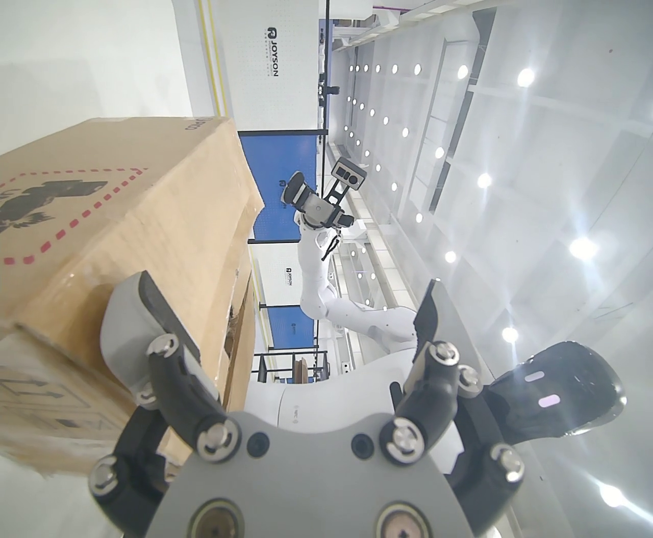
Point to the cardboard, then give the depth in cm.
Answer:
(117, 203), 11.2 cm

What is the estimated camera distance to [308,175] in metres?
2.980

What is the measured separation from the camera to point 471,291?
4.937 metres

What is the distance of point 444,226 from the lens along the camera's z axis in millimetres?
5619

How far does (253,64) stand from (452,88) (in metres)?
4.849

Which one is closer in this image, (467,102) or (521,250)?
(521,250)

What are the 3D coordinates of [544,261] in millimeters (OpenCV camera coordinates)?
(3487, -189, 3494)

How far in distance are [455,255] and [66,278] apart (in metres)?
6.174

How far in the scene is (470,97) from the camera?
185.04 inches

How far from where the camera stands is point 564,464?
111.07 inches

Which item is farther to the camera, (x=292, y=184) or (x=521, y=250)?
(x=521, y=250)

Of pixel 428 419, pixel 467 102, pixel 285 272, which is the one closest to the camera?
pixel 428 419

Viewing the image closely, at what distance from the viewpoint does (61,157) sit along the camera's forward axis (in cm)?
16.1

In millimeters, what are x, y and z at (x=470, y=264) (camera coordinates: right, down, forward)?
(3183, -190, 4842)

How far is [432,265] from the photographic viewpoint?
240.07 inches

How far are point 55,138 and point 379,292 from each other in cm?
691.1

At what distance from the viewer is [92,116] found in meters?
0.261

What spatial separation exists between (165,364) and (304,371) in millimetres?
2588
